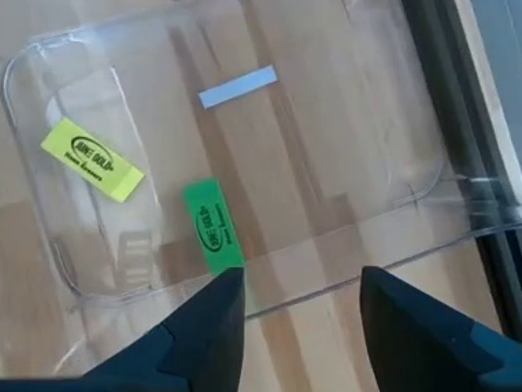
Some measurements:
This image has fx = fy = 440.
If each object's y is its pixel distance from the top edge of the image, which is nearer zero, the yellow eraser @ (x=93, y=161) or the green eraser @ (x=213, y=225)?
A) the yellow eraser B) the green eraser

A

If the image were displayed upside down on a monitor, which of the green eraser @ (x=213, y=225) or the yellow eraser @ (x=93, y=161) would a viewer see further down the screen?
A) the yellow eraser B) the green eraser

A

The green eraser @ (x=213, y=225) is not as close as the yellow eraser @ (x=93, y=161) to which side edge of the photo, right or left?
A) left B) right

A

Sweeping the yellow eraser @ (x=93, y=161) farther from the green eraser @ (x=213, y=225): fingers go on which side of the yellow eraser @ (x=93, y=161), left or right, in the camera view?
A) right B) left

A

